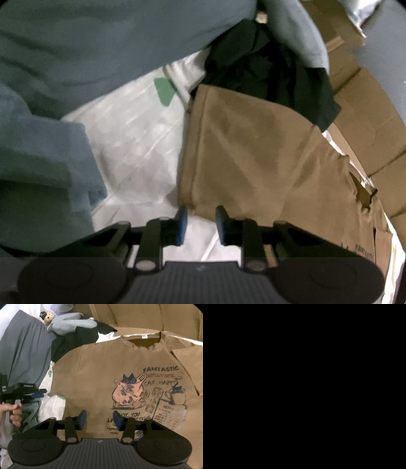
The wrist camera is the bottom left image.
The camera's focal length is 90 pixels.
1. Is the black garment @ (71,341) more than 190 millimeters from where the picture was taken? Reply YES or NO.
YES
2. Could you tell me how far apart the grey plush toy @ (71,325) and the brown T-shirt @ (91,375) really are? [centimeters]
About 28.5 centimeters apart.
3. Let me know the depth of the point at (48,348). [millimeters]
It's about 412 millimeters away.
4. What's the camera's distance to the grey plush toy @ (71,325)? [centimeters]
Somewhere near 35.1 centimeters.
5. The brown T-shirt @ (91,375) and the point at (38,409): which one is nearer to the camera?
The brown T-shirt @ (91,375).
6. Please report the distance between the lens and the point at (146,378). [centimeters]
The depth is 24.6 centimeters.
